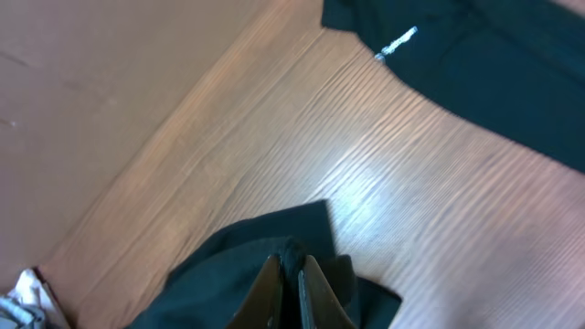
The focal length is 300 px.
Is the point at (355, 92) further away from the camera than the point at (40, 238)? (Y/N)
N
What's the distance from my viewpoint to the point at (137, 175)? Round it.
~0.67 metres
i need the depth for the point at (260, 71)
Round it.
~0.61 metres
how far away is the point at (170, 238) from the camera in this shot
Round it.
~0.59 metres
